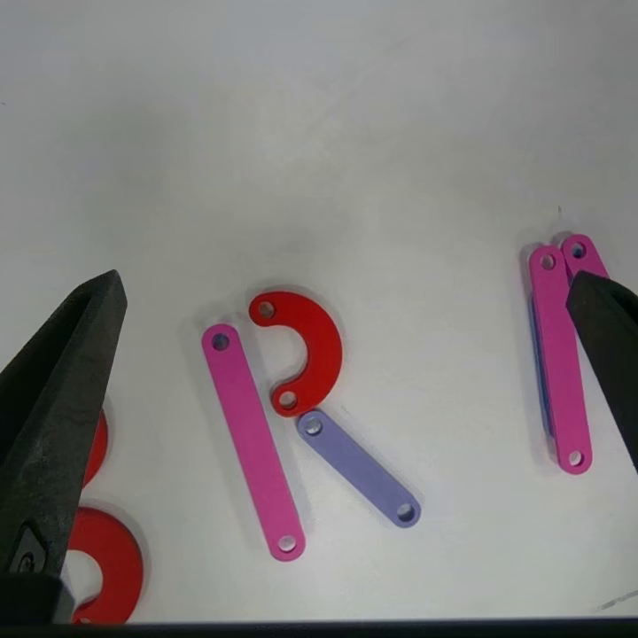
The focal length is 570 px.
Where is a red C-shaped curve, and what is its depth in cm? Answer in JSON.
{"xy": [278, 308], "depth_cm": 31.4}
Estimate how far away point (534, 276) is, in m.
0.322
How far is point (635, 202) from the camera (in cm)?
34.0
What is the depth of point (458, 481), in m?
0.325
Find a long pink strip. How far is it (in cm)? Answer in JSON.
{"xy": [546, 262], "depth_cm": 32.6}
